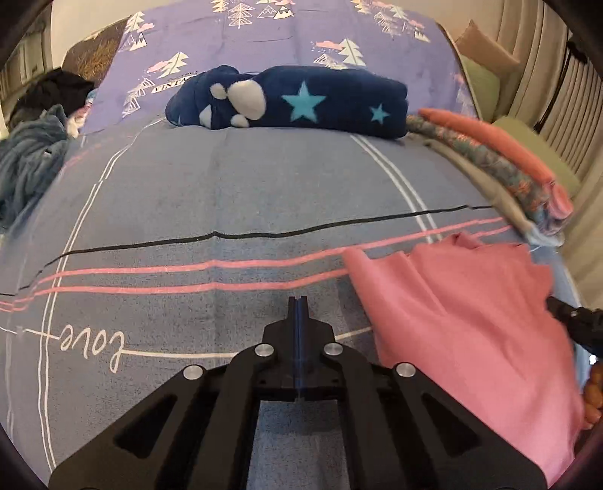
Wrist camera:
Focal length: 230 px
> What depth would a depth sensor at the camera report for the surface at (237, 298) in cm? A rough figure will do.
11
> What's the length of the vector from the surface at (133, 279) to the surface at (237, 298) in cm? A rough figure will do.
7
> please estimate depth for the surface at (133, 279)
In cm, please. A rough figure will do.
11
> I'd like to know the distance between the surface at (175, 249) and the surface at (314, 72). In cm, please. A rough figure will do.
27
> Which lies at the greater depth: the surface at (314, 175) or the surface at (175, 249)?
surface at (314, 175)
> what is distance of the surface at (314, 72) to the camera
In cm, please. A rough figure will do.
24
